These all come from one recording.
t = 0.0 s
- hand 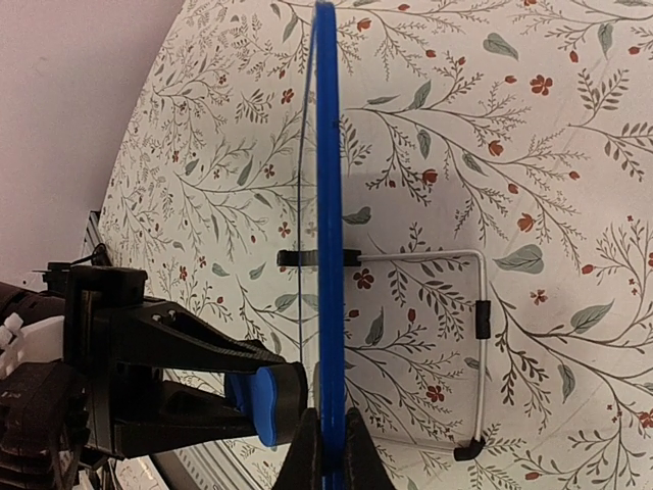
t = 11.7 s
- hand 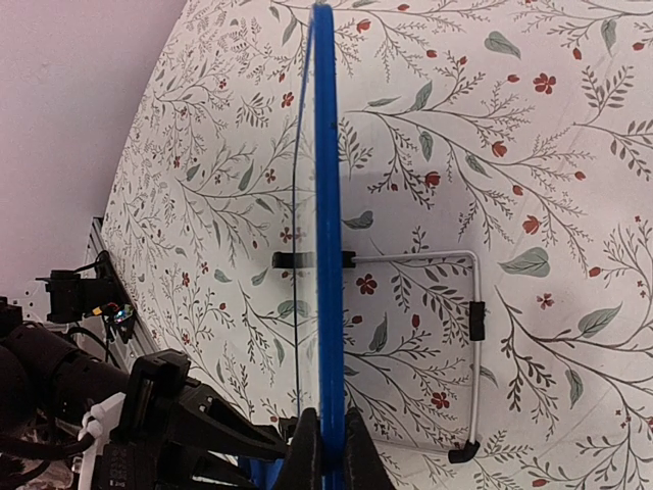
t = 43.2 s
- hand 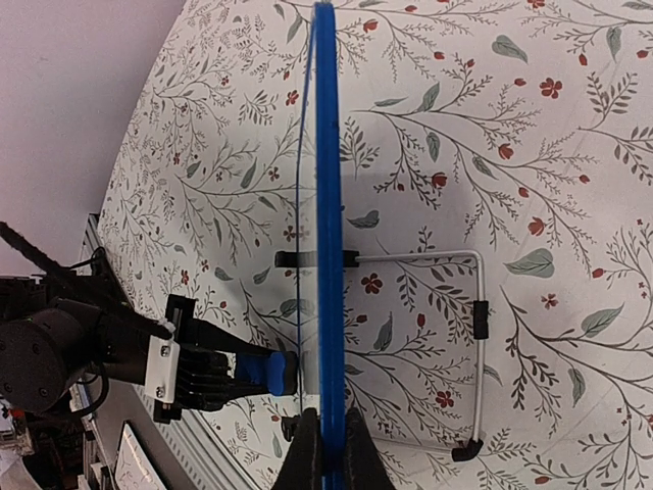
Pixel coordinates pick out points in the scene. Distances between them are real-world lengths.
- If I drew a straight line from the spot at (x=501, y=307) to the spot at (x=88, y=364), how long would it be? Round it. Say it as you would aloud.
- twelve inches
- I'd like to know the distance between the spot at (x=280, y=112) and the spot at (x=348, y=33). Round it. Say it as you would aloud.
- four inches
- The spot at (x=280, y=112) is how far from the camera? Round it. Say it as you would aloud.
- thirteen inches
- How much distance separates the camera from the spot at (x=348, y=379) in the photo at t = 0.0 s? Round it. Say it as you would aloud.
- eleven inches
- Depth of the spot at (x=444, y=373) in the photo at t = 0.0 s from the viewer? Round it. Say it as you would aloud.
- nine inches
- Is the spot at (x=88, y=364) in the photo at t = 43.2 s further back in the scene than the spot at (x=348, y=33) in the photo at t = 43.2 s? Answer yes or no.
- no
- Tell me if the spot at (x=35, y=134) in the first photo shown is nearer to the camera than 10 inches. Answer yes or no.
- no
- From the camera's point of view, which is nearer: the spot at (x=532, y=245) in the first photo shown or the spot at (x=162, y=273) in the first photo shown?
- the spot at (x=532, y=245) in the first photo shown
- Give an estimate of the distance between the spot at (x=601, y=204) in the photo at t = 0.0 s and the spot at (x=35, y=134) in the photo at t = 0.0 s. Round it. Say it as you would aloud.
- thirty-two inches
